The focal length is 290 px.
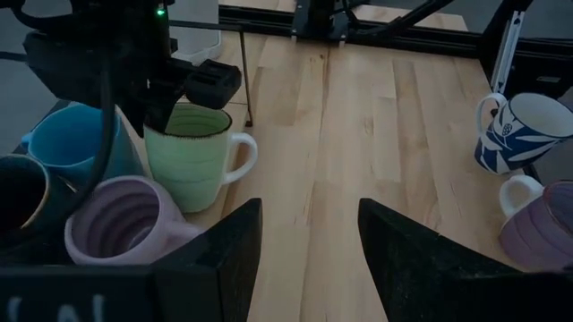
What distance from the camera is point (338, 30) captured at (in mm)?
642

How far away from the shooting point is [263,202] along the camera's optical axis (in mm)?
420

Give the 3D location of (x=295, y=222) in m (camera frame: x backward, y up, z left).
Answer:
(-0.404, -0.082, -0.010)

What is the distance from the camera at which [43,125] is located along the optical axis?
0.304 m

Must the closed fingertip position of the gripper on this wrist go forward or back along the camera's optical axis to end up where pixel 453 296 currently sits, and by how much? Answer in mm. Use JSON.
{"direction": "back", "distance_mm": 54}

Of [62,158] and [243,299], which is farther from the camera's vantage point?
[62,158]

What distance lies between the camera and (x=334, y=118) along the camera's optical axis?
0.523 metres

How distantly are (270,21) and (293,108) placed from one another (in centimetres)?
28.8

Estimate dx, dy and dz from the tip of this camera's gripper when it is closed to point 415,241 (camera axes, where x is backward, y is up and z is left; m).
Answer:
(0.039, 0.000, -0.021)

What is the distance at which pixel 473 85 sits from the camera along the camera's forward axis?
1.953 feet

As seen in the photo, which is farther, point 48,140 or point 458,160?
point 458,160

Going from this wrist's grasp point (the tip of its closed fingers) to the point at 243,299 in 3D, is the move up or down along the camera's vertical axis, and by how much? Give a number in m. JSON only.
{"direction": "down", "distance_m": 0.019}

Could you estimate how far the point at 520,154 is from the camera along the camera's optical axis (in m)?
0.411

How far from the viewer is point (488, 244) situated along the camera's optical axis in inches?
15.63

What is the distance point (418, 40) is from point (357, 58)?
0.154 m

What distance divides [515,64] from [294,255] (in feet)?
2.141

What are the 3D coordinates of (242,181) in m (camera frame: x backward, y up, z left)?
(-0.439, -0.026, 0.070)

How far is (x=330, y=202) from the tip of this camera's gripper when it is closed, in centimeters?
32.1

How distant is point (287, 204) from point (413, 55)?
47.1 cm

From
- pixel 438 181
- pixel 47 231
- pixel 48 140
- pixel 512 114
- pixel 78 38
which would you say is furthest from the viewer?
pixel 438 181

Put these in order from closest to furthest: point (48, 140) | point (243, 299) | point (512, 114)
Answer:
point (243, 299) → point (48, 140) → point (512, 114)

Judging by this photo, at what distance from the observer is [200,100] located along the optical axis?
0.780 ft

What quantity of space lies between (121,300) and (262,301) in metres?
0.344

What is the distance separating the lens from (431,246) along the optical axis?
0.068 metres

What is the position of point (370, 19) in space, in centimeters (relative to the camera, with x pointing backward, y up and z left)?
(-71.8, 36.1, -20.4)

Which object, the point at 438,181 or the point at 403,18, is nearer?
the point at 438,181

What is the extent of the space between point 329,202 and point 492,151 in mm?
264
